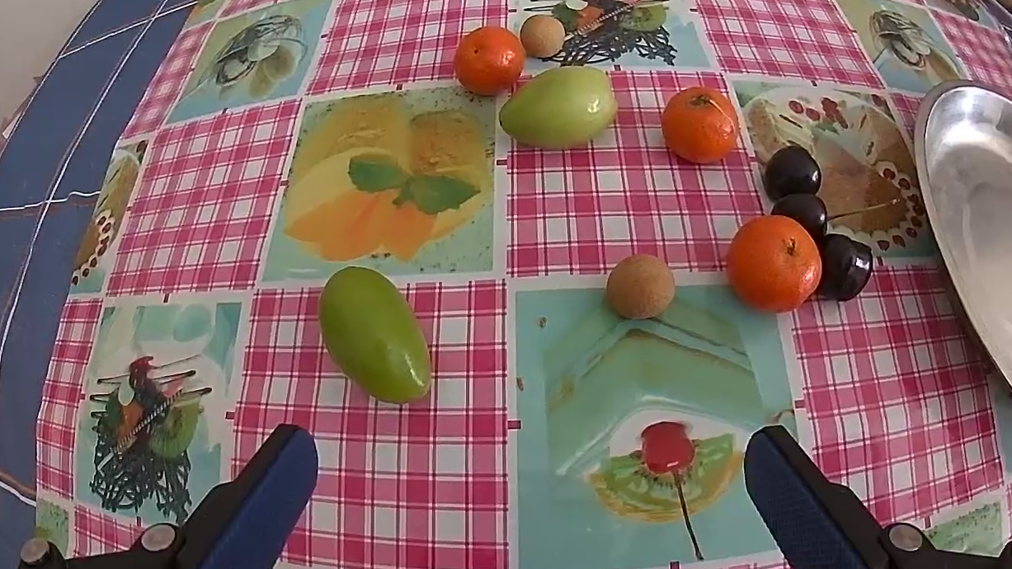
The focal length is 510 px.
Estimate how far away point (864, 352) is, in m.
0.192
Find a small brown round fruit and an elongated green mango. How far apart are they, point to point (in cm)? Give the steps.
Small brown round fruit: at (639, 286), depth ≈ 19.0 cm
Elongated green mango: at (374, 335), depth ≈ 17.6 cm
Gap in the image plane ≈ 9.9 cm
Depth gap = 19.0 − 17.6 = 1.4 cm
Distance = √(gap in the image plane² + depth gap²) = √(9.9² + 1.4²) = 10.0 cm
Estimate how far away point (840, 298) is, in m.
0.191
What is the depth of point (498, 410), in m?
0.193
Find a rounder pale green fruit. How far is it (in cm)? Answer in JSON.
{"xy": [559, 107], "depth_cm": 21.5}
